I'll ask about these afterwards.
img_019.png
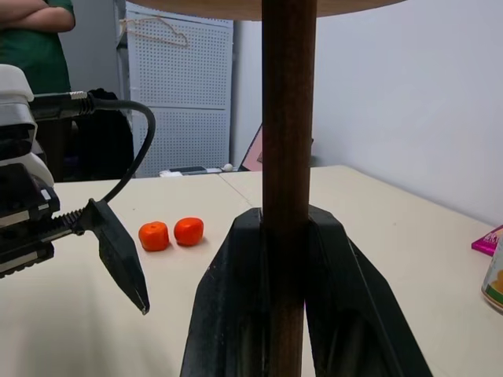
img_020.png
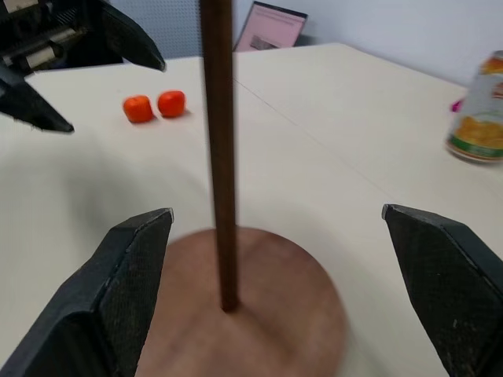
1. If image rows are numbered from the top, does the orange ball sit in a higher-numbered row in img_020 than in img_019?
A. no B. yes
A
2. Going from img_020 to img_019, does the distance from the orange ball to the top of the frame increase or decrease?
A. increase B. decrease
A
